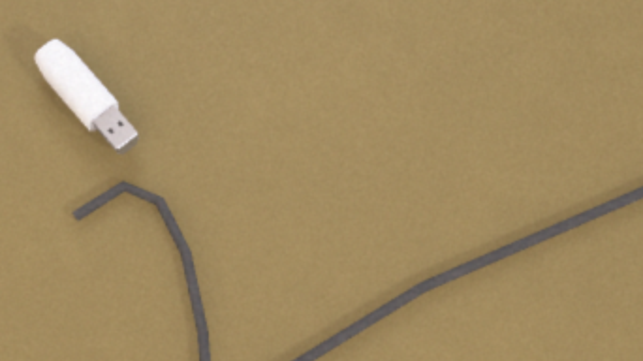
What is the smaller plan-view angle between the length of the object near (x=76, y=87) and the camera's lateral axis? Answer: 49°.
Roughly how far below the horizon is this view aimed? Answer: 71°.
